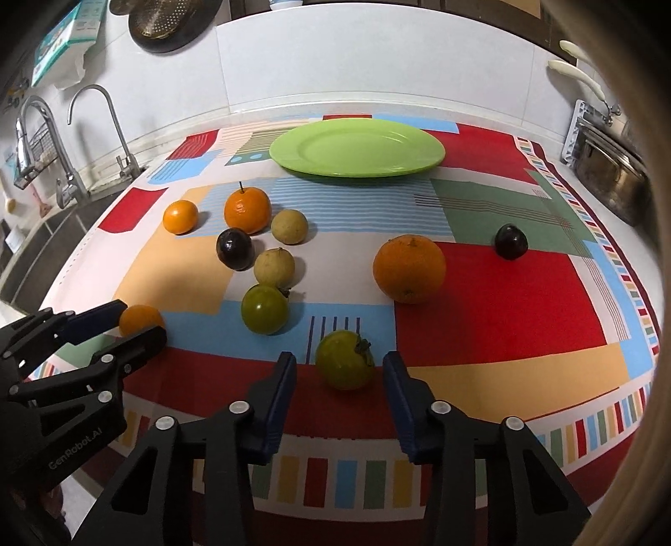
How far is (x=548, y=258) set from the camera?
6.92 inches

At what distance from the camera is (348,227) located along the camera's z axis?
0.201m

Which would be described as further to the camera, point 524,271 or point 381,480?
point 524,271

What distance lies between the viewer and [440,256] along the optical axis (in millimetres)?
131

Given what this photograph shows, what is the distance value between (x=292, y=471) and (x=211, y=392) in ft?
0.202

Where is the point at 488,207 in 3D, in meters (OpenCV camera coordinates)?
(0.150, -0.082, 0.220)

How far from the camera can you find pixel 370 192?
234 millimetres

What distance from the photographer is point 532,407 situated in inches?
4.12

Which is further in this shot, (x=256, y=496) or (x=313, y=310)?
(x=313, y=310)

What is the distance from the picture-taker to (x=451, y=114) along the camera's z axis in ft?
1.174

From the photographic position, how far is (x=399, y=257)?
0.129 metres

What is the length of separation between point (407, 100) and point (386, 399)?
0.469 meters

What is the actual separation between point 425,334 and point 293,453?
0.095m

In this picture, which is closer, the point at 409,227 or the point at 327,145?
the point at 409,227

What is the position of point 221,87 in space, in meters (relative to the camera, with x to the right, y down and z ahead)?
(-0.225, -0.381, 0.341)

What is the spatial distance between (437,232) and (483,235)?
0.043 meters

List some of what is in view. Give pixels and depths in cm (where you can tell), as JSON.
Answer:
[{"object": "colander", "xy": [167, 21]}, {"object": "empty green plate", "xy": [357, 147], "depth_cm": 30.1}, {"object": "green tomato-like fruit", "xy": [344, 364], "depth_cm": 11.0}]

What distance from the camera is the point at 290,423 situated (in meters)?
0.113
